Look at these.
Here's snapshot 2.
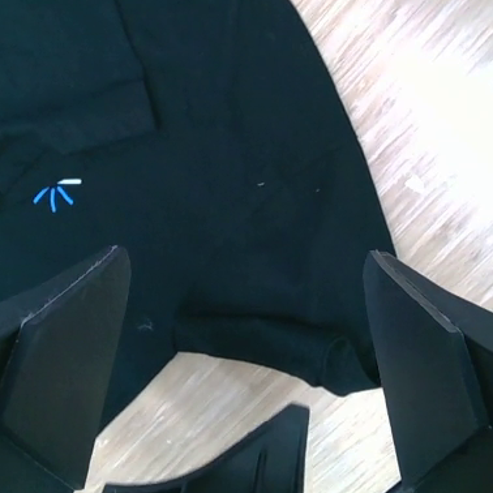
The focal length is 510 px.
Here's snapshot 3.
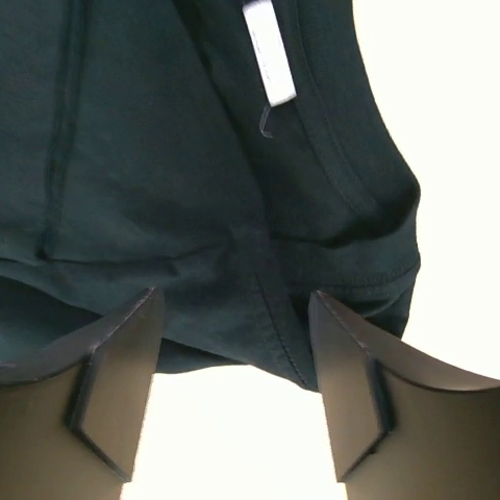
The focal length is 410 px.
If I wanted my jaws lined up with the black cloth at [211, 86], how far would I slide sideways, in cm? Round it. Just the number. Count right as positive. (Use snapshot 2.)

-3

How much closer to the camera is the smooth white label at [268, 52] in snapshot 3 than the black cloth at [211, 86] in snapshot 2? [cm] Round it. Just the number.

25

